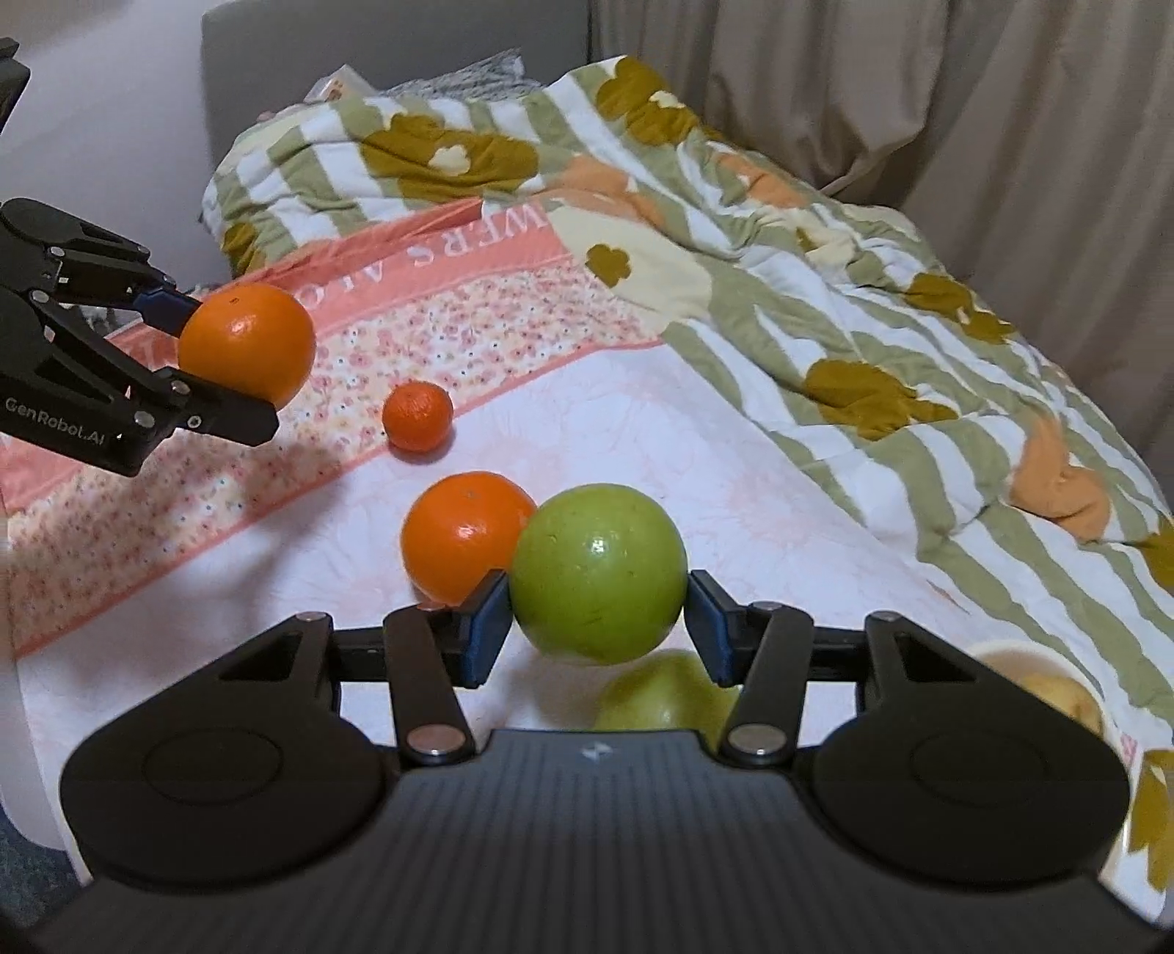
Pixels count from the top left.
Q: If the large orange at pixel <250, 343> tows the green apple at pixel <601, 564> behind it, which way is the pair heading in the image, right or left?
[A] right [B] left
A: B
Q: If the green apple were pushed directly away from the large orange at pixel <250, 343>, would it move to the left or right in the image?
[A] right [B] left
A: A
